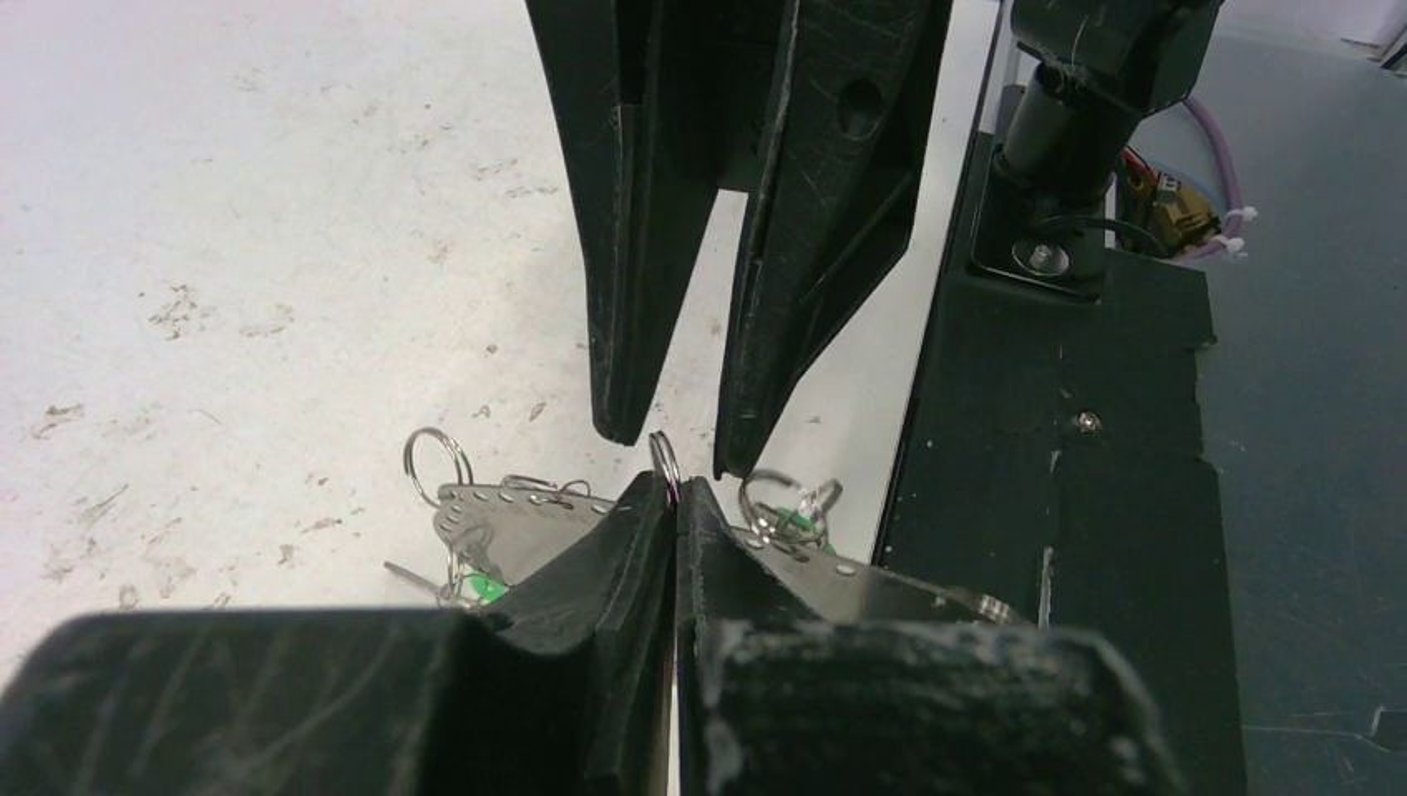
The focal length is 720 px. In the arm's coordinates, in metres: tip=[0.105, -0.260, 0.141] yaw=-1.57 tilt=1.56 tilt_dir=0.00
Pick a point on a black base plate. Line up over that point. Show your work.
Black base plate: at (1062, 549)
Where the gripper would land: (667, 687)
Error right in the picture: about 0.158 m
Error up in the picture: about 0.057 m
Picture right, in the arm's axes = (cos(yaw), sin(yaw)) = (cos(-1.57), sin(-1.57)) = (0.001, -1.000)
Picture up, in the arm's axes = (-sin(yaw), cos(yaw)) = (1.000, 0.001)
Move = error right * picture right + error up * picture up = 0.158 * (0.001, -1.000) + 0.057 * (1.000, 0.001) = (0.057, -0.158) m
Goal = tip + move = (0.105, -0.260) + (0.057, -0.158) = (0.162, -0.418) m
Distance to move = sqrt(0.057^2 + (-0.158)^2) = 0.168 m
Lined up already (within 0.02 m)? 0.168 >= 0.02, so no
